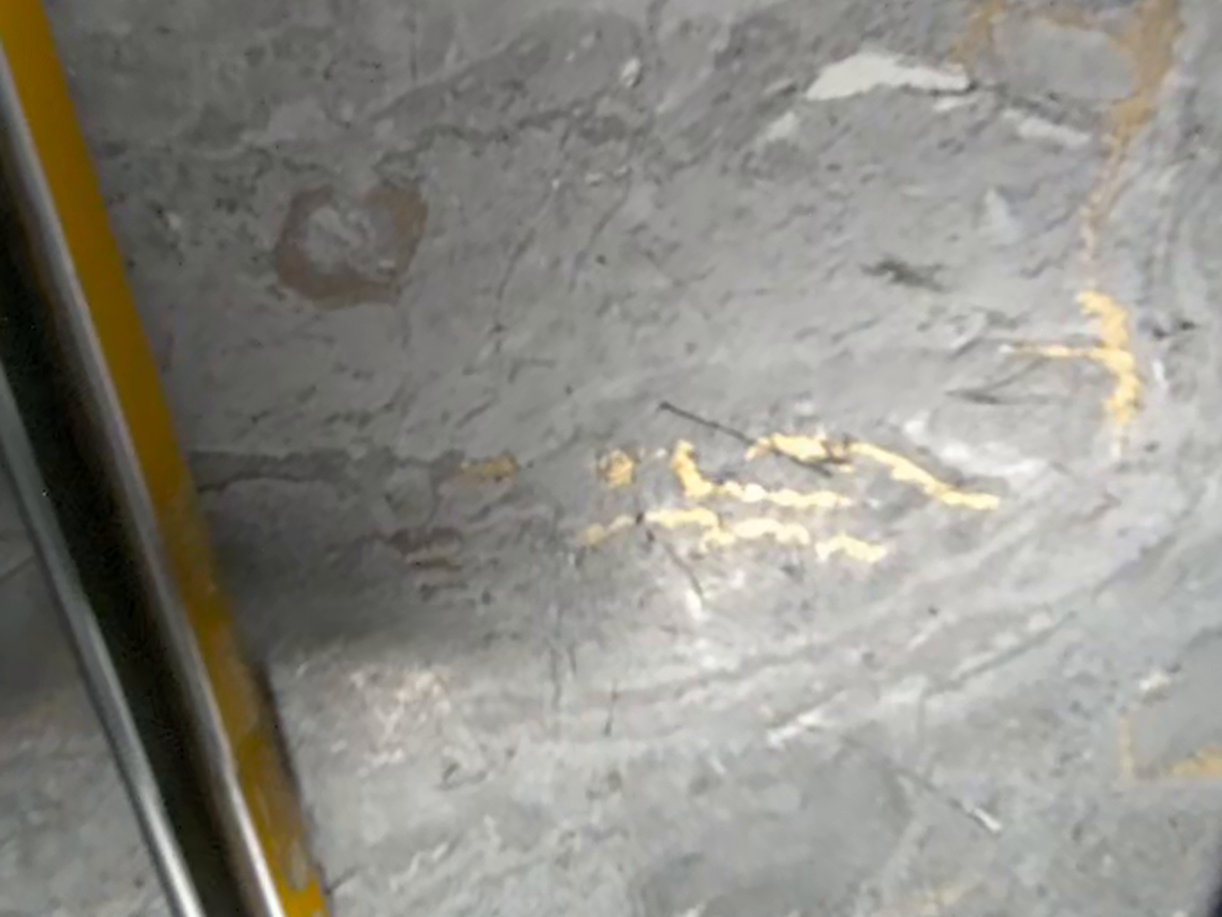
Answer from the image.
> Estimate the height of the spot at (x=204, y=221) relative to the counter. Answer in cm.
~0.0 centimeters.
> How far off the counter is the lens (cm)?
~11.3 centimeters.
